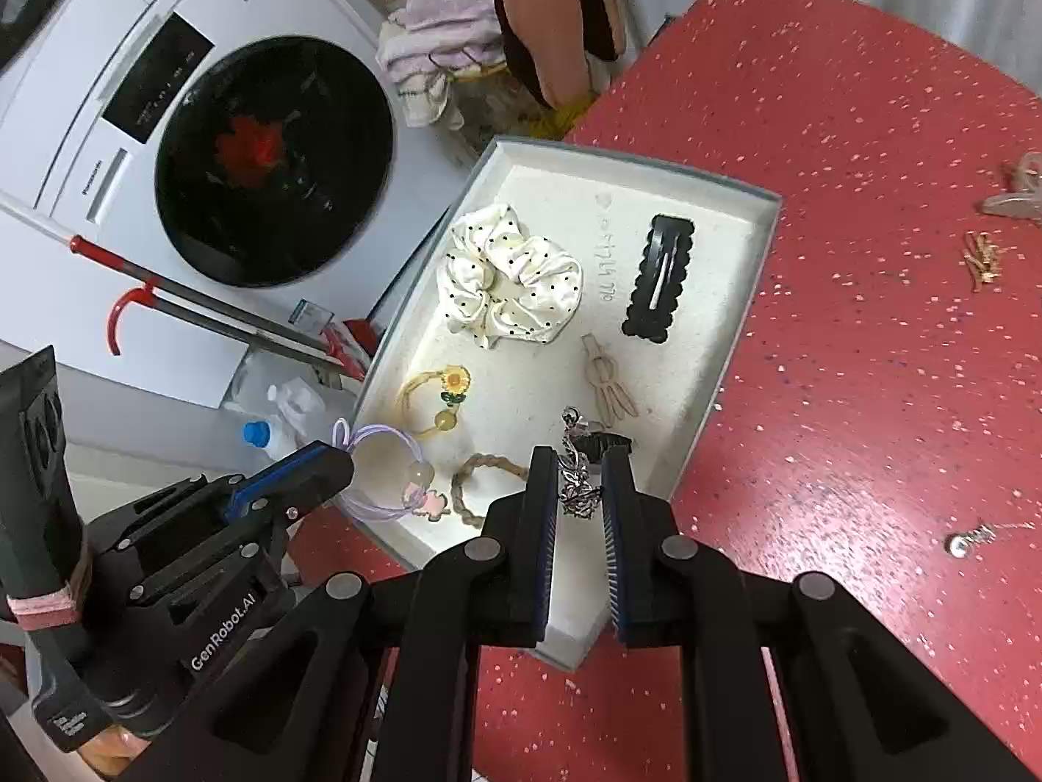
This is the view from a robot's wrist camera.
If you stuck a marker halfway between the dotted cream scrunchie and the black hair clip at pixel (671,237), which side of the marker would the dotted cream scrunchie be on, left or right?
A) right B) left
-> B
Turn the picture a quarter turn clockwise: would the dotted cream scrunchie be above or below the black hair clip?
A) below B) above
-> B
